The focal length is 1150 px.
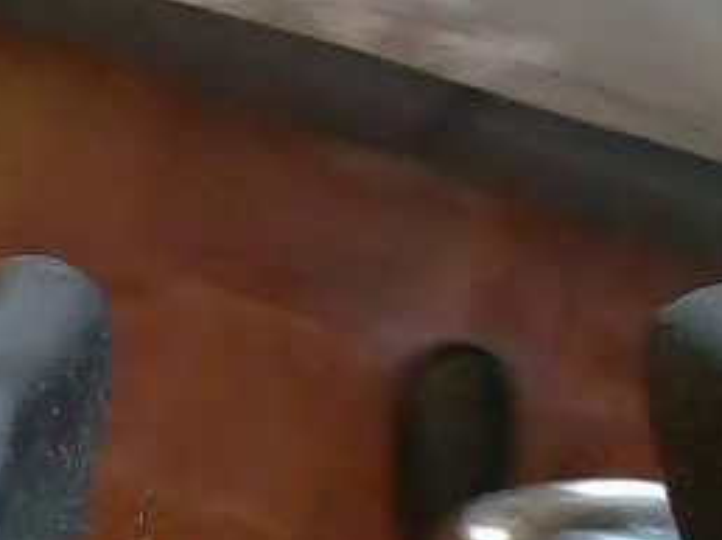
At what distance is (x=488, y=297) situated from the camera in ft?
2.25

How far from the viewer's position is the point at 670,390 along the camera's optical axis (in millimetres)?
101

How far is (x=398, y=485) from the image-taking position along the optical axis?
26.69 inches

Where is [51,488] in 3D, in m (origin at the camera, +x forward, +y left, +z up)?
(0.078, 0.022, -0.015)

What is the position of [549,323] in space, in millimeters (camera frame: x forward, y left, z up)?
(691, -112, -32)

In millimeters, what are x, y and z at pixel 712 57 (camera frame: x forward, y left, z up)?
(357, -109, 67)

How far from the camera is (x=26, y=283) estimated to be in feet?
0.29

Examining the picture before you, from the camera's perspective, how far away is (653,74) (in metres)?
0.38

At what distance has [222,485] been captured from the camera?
67.1 centimetres

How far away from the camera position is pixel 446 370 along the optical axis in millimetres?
679

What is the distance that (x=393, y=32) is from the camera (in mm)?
423

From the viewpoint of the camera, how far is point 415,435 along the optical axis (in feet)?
2.21
